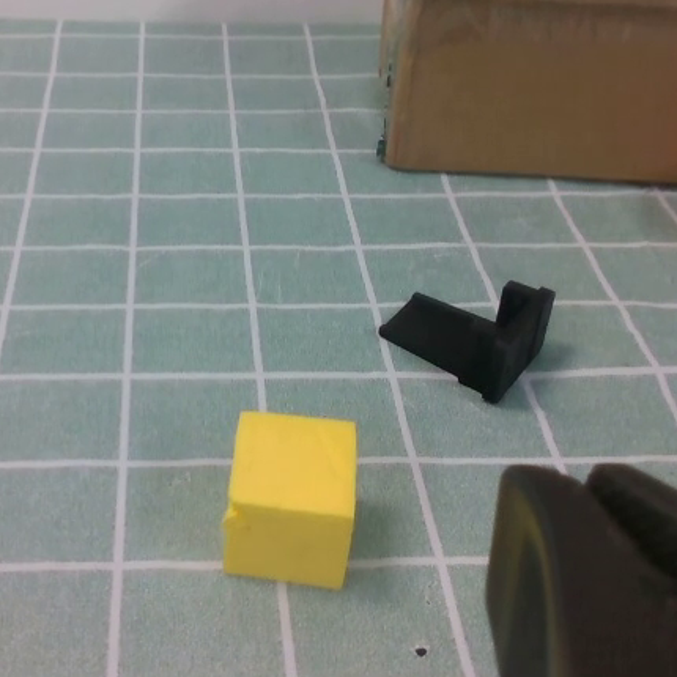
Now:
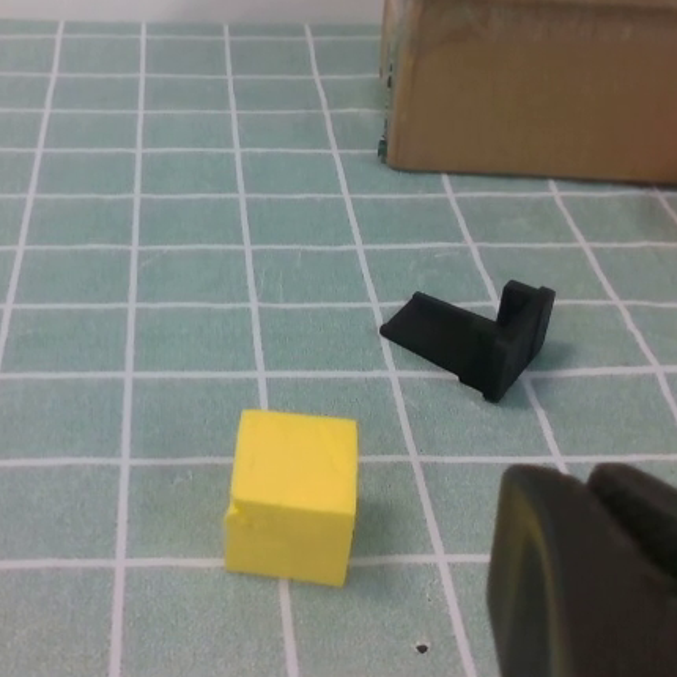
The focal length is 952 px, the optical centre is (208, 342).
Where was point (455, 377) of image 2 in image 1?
[455, 378]
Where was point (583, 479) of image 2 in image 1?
[581, 480]
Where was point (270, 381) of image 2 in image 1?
[268, 383]
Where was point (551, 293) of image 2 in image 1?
[551, 294]
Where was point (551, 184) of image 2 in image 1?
[551, 184]
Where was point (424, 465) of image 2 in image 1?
[423, 466]
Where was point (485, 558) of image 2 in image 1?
[484, 560]
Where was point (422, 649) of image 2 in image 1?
[421, 652]
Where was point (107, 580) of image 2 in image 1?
[105, 583]
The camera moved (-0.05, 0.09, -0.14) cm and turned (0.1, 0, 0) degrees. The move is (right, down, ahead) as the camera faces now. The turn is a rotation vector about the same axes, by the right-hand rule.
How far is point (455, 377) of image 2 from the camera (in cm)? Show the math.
Same point in image 1: (455, 378)
Lens distortion: small
With the camera's turn undone = (455, 378) rotated by (-0.1, 0, 0) degrees = (455, 380)
Parallax in y = 380 - 377 = 3 px, too small to triangulate
Estimated depth: about 34.5 cm
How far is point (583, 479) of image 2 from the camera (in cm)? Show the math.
Same point in image 1: (581, 480)
Lens distortion: small
With the camera's turn undone = (581, 480) rotated by (-0.1, 0, 0) degrees = (581, 482)
Parallax in y = 482 - 479 = 3 px, too small to triangulate
Estimated depth: about 30.5 cm
